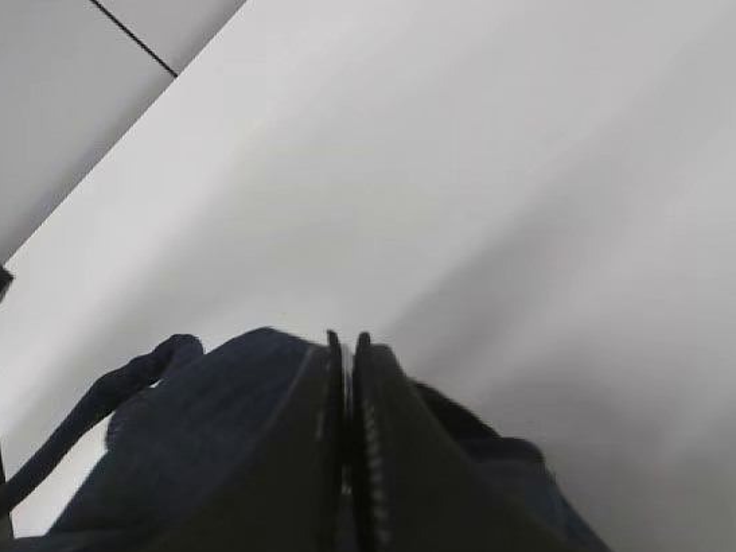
The surface at (365, 419) — depth? Reply in plain English.
Answer: Along the camera's viewing axis, the surface at (365, 419) is 0.092 metres out.
What distance is there between the surface at (490, 415) and the surface at (365, 419)? Reply in plain English.
Answer: Measured in 3D, the distance from the surface at (490, 415) to the surface at (365, 419) is 0.258 metres.
What depth would a depth sensor at the camera report for the surface at (604, 152)? Reply in plain English.
Answer: The estimated depth of the surface at (604, 152) from the camera is 0.368 metres.
Give me the direct distance from the surface at (587, 330) to the surface at (304, 516). Reply in plain English.
Answer: A string stretched from the surface at (587, 330) to the surface at (304, 516) would measure 0.283 metres.
How far does the surface at (587, 330) lie from the point of view of this shot? Reply in plain English.
Answer: The image puts the surface at (587, 330) at a depth of 0.329 metres.
Is the camera closer to the surface at (304, 516) than to the surface at (490, 415)? (yes/no)
Answer: Yes.
How far from the camera would you say the surface at (591, 217) is? Reply in plain English.
Answer: The range from the camera to the surface at (591, 217) is 0.355 metres.
How far do you reckon the surface at (591, 217) is from the surface at (604, 152)? Reply in plain English.
Answer: The straight-line distance between the surface at (591, 217) and the surface at (604, 152) is 0.041 metres.
